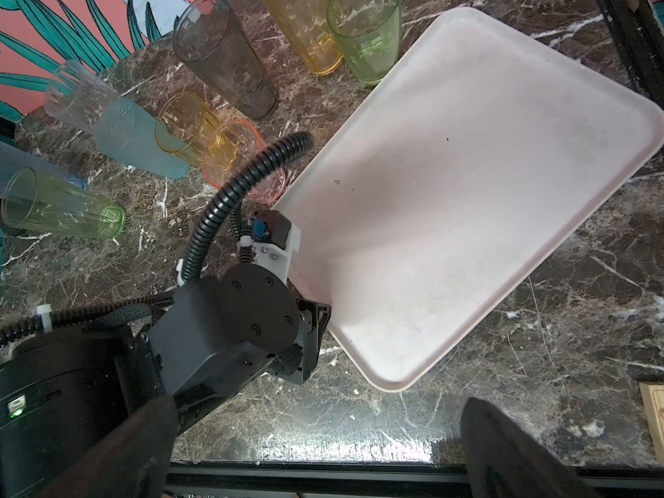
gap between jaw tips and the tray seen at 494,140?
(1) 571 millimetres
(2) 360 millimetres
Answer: 2
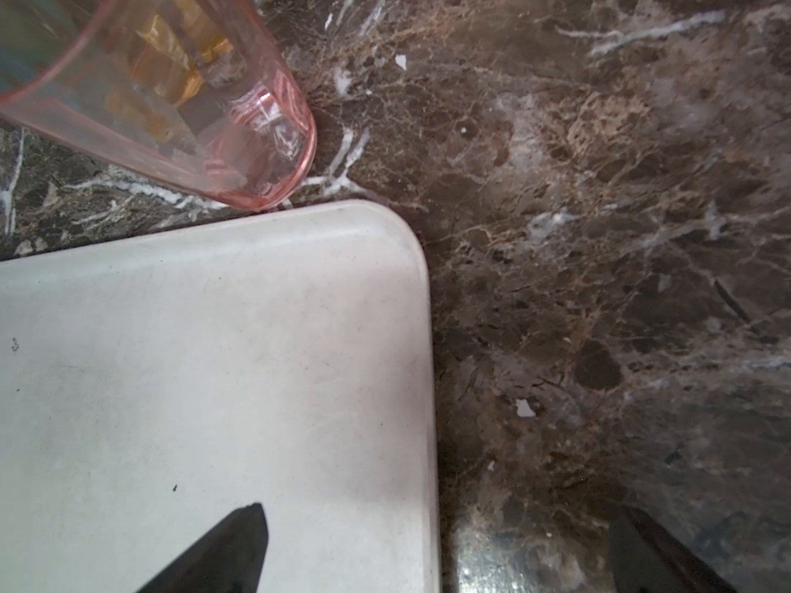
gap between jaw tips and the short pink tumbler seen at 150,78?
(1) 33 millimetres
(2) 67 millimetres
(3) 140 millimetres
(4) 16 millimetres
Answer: 3
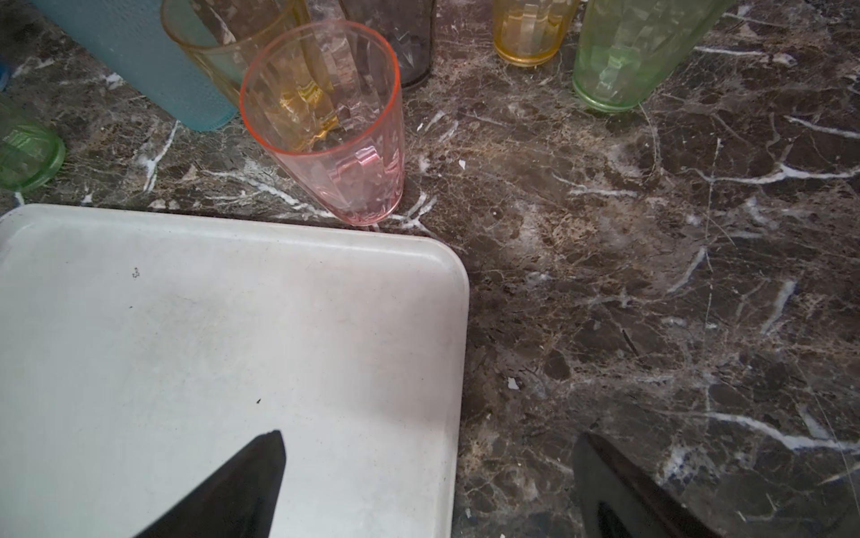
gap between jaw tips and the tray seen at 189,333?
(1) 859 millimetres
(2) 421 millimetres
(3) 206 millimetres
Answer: 3
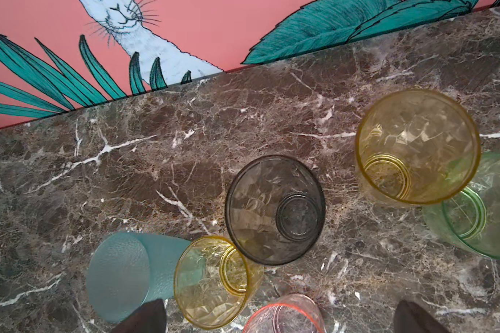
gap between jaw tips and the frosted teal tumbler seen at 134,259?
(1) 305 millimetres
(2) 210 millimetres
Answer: 2
